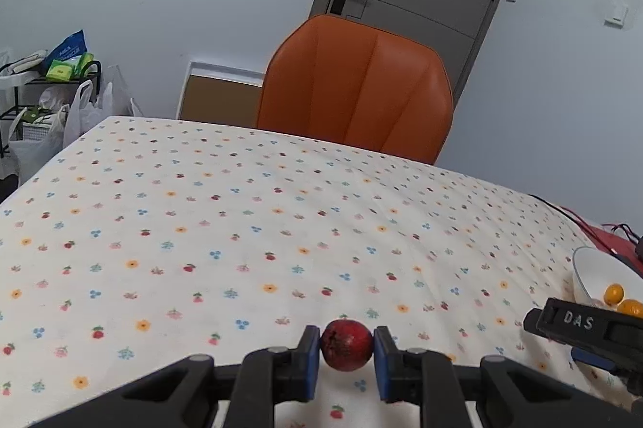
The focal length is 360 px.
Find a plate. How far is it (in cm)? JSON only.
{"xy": [589, 265], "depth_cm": 34.4}
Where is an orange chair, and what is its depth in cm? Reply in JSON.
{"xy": [358, 87], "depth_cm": 87.9}
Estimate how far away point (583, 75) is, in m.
0.983
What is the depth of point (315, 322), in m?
0.208
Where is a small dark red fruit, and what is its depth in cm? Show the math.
Position in the image: (347, 351)
Opposite edges: (347, 318), (347, 371)
Span in pixels = 371 - 318 = 53 px
Actual span ≈ 2.3 cm
Distance = focal length · actual span / span in pixels = 360 · 2.3 / 53 = 15.6 cm
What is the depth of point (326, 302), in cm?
22.5
